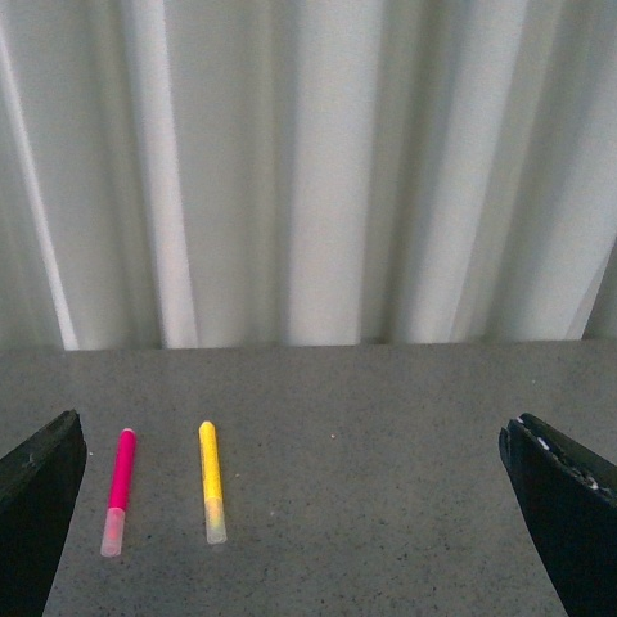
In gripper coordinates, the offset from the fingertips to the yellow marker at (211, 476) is 0.039 metres left, 0.286 metres down and 0.249 metres forward.
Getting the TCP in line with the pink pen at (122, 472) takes 0.119 metres left and 0.286 metres down.
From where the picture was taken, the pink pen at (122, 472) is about 0.463 metres away.
